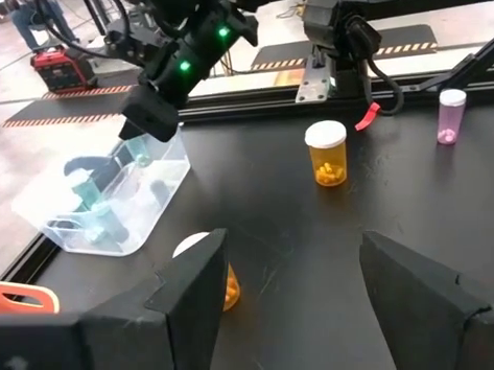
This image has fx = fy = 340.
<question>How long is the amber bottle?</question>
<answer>7.7 centimeters</answer>
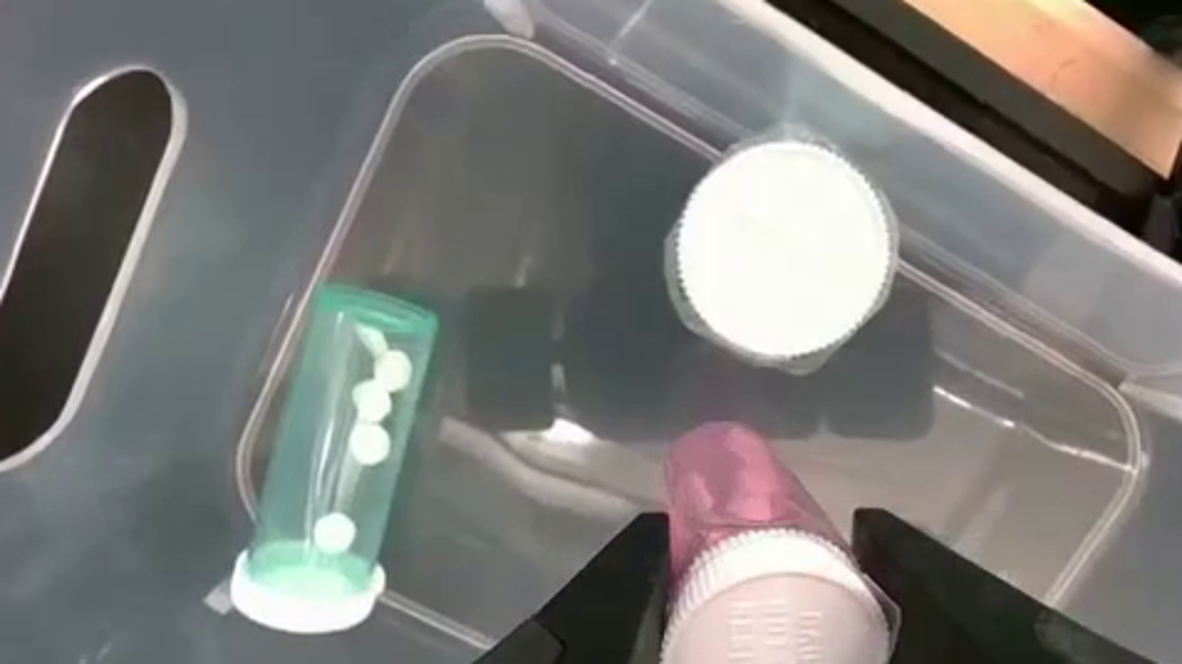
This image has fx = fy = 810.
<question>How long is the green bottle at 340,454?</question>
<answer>6.7 centimeters</answer>
